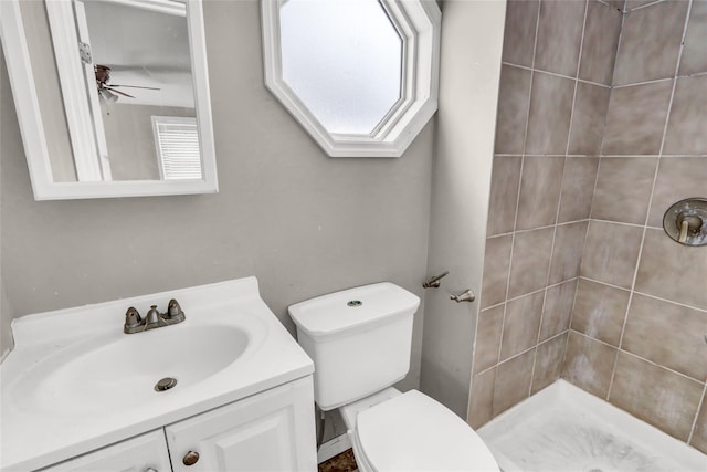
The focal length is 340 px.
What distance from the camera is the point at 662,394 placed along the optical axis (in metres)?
1.48

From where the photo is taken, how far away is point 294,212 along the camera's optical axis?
47.6 inches

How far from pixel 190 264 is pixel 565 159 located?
1498 millimetres

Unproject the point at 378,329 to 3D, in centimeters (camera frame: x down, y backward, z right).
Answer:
(33, -121, 9)

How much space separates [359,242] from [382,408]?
0.61m

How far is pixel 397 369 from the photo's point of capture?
1.31 metres

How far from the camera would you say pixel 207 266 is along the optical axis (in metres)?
1.10

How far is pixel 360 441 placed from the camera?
41.6 inches

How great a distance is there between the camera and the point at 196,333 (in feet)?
3.29

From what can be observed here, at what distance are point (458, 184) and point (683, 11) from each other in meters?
1.03

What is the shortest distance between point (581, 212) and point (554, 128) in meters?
0.48

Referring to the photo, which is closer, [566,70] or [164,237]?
[164,237]

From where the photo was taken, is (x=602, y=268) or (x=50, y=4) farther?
(x=602, y=268)

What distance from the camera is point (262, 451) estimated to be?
32.6 inches

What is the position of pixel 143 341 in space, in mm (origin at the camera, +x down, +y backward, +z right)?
(289, -941, -579)

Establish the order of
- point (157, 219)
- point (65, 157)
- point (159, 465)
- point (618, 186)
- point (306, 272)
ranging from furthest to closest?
1. point (618, 186)
2. point (306, 272)
3. point (157, 219)
4. point (65, 157)
5. point (159, 465)

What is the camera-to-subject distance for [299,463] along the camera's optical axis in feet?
2.94

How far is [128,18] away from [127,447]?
100cm

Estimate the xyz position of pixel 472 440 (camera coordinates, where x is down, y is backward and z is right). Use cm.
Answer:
(63, -106, 37)

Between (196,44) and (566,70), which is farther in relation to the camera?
(566,70)

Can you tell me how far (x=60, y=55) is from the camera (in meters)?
0.83

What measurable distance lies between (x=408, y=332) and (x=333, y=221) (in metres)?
0.51

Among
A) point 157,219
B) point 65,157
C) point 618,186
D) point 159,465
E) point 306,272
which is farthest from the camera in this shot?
point 618,186
